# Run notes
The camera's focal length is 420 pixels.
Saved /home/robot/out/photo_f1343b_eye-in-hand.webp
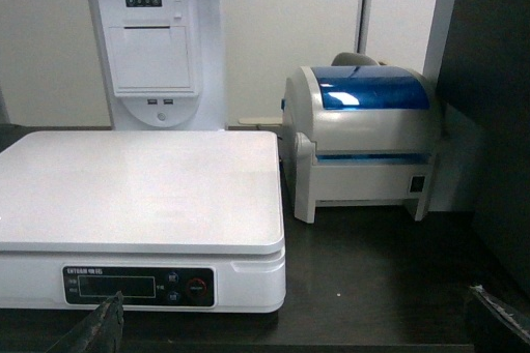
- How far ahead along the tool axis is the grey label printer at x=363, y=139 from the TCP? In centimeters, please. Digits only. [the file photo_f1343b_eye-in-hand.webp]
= 39.1
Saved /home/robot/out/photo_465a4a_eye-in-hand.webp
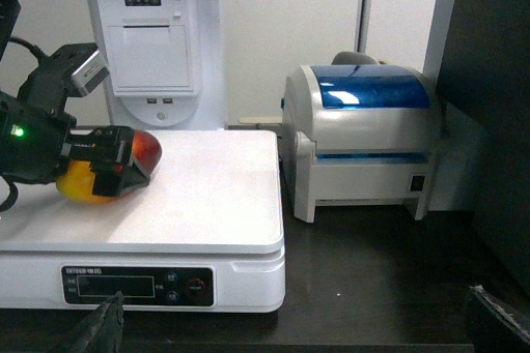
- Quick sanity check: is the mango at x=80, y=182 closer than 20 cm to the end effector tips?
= No
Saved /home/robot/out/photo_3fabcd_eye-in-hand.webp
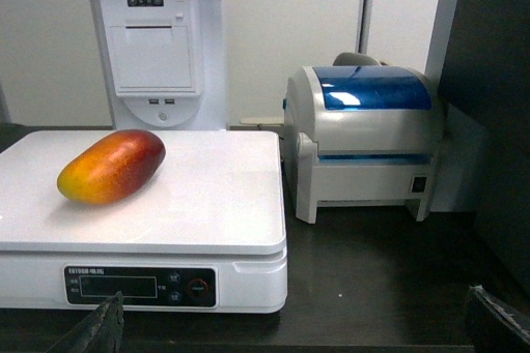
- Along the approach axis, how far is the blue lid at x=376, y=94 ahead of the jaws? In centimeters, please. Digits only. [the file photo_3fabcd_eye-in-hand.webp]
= 41.5
